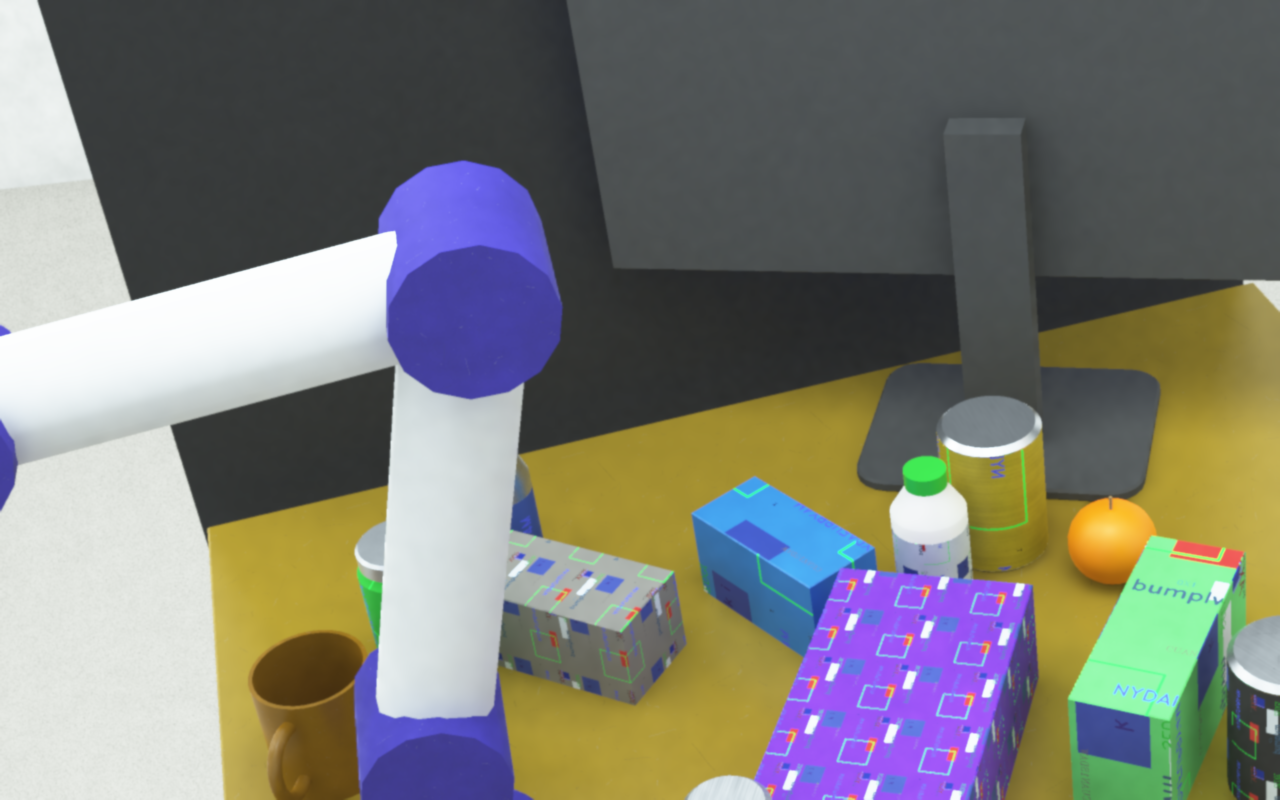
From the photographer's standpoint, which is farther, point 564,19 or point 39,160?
point 39,160

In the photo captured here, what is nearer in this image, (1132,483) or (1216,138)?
(1216,138)

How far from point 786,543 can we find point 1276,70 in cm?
46.6

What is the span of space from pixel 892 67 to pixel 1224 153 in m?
0.24

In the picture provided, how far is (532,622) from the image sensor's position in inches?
61.83

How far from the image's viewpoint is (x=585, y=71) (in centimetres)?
168.6

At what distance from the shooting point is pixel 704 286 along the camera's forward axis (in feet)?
6.08

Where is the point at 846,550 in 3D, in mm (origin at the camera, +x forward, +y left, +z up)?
(1554, -143, -104)

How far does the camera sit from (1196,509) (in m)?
1.65

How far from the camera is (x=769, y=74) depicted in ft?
5.39

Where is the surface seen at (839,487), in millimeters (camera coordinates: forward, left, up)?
(1742, -155, -68)

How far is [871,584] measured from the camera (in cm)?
150.5

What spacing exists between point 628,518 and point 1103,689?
48.7 cm

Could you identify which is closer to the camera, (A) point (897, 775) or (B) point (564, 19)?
(A) point (897, 775)

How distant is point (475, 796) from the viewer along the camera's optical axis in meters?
1.33

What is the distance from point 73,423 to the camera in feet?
3.93

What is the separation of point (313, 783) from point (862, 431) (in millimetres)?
543
